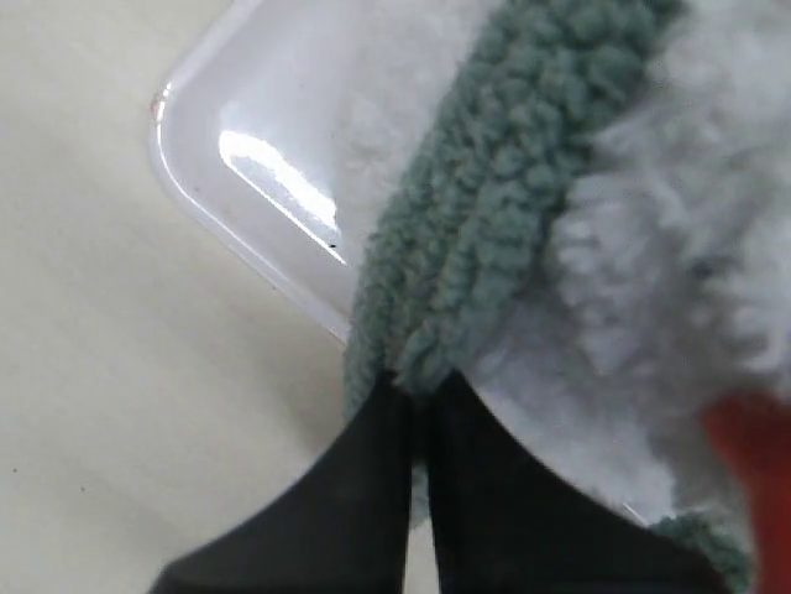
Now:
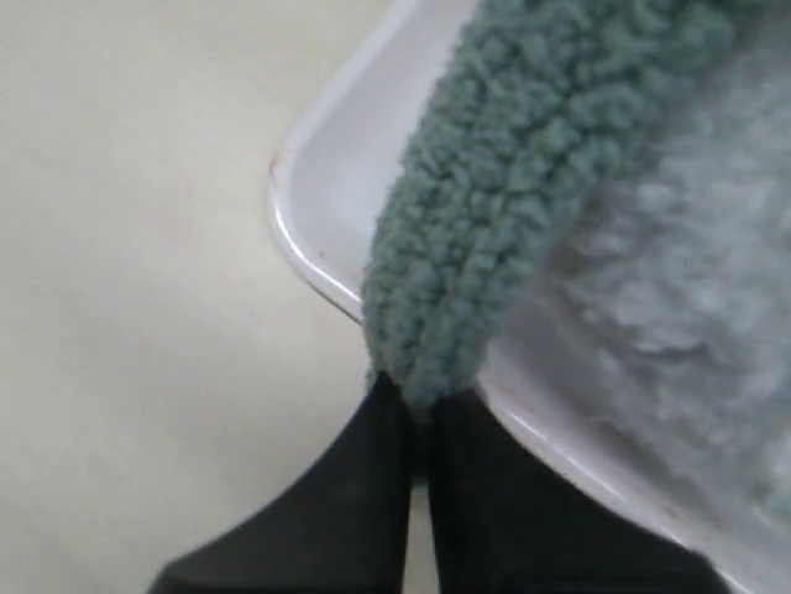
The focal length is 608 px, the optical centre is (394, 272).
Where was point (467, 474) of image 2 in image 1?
on the gripper
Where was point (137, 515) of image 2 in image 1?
[33, 393]
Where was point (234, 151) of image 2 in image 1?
[117, 83]
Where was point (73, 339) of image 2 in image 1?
out of view
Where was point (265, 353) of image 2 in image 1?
[145, 268]
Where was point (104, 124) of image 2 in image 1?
out of view
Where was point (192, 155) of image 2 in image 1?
[76, 82]
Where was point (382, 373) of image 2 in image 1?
on the gripper
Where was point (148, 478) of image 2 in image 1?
[42, 364]
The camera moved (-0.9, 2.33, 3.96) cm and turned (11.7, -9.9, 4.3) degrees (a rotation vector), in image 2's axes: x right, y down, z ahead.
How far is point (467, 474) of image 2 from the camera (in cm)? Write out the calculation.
Match in image 1: it moves with the camera, so can't triangulate
Depth ≈ 7.7 cm
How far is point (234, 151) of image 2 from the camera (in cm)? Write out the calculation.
Match in image 1: (117, 83)
Lens distortion: small
With the camera's turn undone = (117, 83) rotated by (-11.7, 9.9, -4.3) degrees = (236, 235)
Parallax in y = 235 - 151 = 84 px
Pixels from centre = 235 - 272 = -37 px
Depth = (focal length · move down - pixels from centre · move ahead) / parallax = (608 · 2.33 - (-37) · 3.96) / 84 = (1416.64 - (-146.52)) / 84 = 1563.16 / 84 = 18.6 cm
